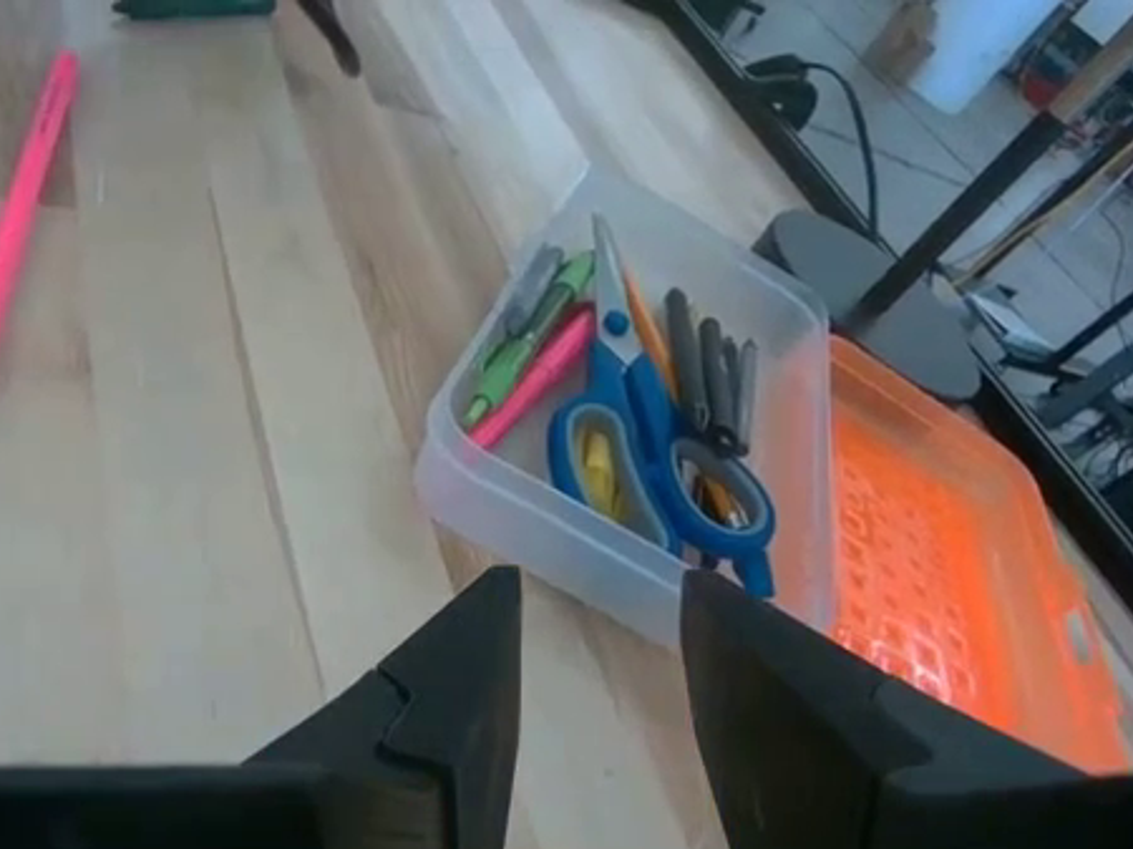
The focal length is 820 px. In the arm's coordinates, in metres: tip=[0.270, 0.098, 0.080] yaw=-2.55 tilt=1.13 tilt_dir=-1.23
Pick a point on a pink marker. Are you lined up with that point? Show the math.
Pink marker: at (565, 348)
Going straight down, the gripper lands at: (347, 818)
Error right in the image ≈ 0.054 m
Error up in the image ≈ 0.171 m
Image right, in the arm's axes = (cos(yaw), sin(yaw)) = (cos(-2.55), sin(-2.55)) = (-0.830, -0.558)
Image up, in the arm's axes = (-sin(yaw), cos(yaw)) = (0.558, -0.830)
Move = error right · image right + error up · image up = 0.054 · (-0.830, -0.558) + 0.171 · (0.558, -0.830) = (0.051, -0.172) m
Goal = tip + move = (0.270, 0.098) + (0.051, -0.172) = (0.321, -0.074) m
Length of the move = √(0.051² + (-0.172)²) = 0.179 m
Lined up (within 0.02 m)? 0.179 ≥ 0.02, so no
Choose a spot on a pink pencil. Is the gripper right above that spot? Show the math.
Pink pencil: at (16, 217)
Going straight down, the gripper lands at: (347, 818)
Error right in the image ≈ -0.122 m
Error up in the image ≈ 0.148 m
Image right, in the arm's axes = (cos(yaw), sin(yaw)) = (cos(-2.55), sin(-2.55)) = (-0.830, -0.558)
Image up, in the arm's axes = (-sin(yaw), cos(yaw)) = (0.558, -0.830)
Move = error right · image right + error up · image up = -0.122 · (-0.830, -0.558) + 0.148 · (0.558, -0.830) = (0.184, -0.055) m
Goal = tip + move = (0.270, 0.098) + (0.184, -0.055) = (0.454, 0.043) m
Length of the move = √(0.184² + (-0.055)²) = 0.192 m
Lined up (within 0.02 m)? 0.192 ≥ 0.02, so no
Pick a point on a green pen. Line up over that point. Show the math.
Green pen: at (509, 361)
Going straight down, the gripper lands at: (347, 818)
Error right in the image ≈ 0.031 m
Error up in the image ≈ 0.152 m
Image right, in the arm's axes = (cos(yaw), sin(yaw)) = (cos(-2.55), sin(-2.55)) = (-0.830, -0.558)
Image up, in the arm's axes = (-sin(yaw), cos(yaw)) = (0.558, -0.830)
Move = error right · image right + error up · image up = 0.031 · (-0.830, -0.558) + 0.152 · (0.558, -0.830) = (0.059, -0.143) m
Goal = tip + move = (0.270, 0.098) + (0.059, -0.143) = (0.329, -0.045) m
Length of the move = √(0.059² + (-0.143)²) = 0.155 m
Lined up already (within 0.02 m)? 0.155 ≥ 0.02, so no
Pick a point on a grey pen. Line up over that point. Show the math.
Grey pen: at (678, 311)
Going straight down, the gripper lands at: (347, 818)
Error right in the image ≈ 0.113 m
Error up in the image ≈ 0.227 m
Image right, in the arm's axes = (cos(yaw), sin(yaw)) = (cos(-2.55), sin(-2.55)) = (-0.830, -0.558)
Image up, in the arm's axes = (-sin(yaw), cos(yaw)) = (0.558, -0.830)
Move = error right · image right + error up · image up = 0.113 · (-0.830, -0.558) + 0.227 · (0.558, -0.830) = (0.033, -0.251) m
Goal = tip + move = (0.270, 0.098) + (0.033, -0.251) = (0.303, -0.153) m
Length of the move = √(0.033² + (-0.251)²) = 0.253 m
Lined up already (within 0.02 m)? 0.253 ≥ 0.02, so no
